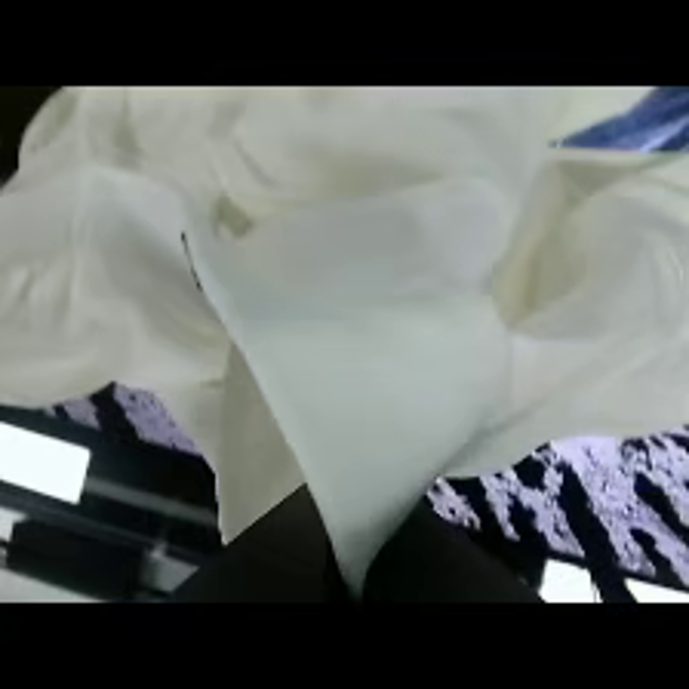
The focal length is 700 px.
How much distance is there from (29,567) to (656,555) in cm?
42.2

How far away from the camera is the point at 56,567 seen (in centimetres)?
51.4

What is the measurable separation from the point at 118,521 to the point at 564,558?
29.8cm

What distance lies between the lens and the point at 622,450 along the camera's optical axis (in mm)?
409

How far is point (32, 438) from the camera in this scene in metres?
0.521

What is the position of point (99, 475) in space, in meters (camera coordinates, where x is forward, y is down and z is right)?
(0.507, 0.067, -0.144)

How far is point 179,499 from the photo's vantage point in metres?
0.491

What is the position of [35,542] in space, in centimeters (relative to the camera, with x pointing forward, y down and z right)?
(52.0, 11.8, -19.5)

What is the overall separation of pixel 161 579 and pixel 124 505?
0.058 metres

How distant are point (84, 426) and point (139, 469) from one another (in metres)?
0.053

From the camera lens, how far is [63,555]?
0.513m

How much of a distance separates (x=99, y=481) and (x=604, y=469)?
1.101 ft

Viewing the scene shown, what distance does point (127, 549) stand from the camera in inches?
19.68

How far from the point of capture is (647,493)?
1.338ft

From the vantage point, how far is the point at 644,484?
408mm

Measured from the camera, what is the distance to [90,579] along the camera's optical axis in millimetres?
506

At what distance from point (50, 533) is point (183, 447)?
124mm

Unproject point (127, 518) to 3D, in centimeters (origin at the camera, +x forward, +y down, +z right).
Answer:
(50.1, 9.6, -12.3)
